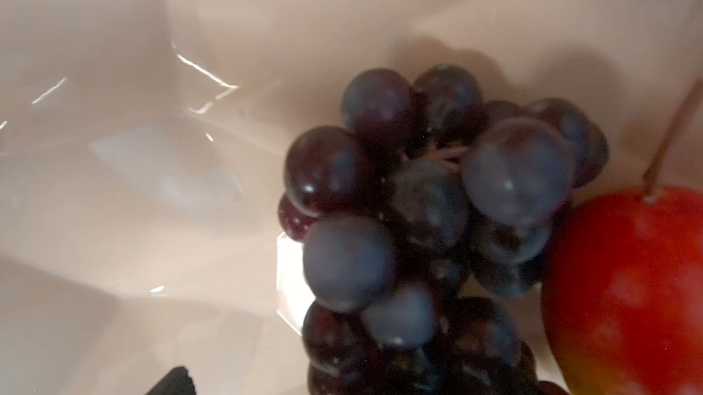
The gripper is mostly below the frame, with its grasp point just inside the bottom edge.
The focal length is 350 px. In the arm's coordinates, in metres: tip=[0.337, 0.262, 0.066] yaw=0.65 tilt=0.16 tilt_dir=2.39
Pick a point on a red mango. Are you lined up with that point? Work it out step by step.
Red mango: pixel (679, 332)
Where the gripper would land: (353, 387)
Offset right in the picture: about 0.069 m
Offset up in the picture: about 0.028 m
Picture right, in the arm's axes = (cos(yaw), sin(yaw)) = (cos(0.65), sin(0.65)) = (0.796, 0.605)
Picture up, in the arm's axes = (-sin(yaw), cos(yaw)) = (-0.605, 0.796)
Move = offset right * picture right + offset up * picture up = 0.069 * (0.796, 0.605) + 0.028 * (-0.605, 0.796) = (0.038, 0.064) m
New position = tip + move = (0.337, 0.262) + (0.038, 0.064) = (0.375, 0.326) m
Length of the move = sqrt(0.038^2 + 0.064^2) = 0.074 m
Lined up (within 0.02 m)? 0.074 >= 0.02, so no
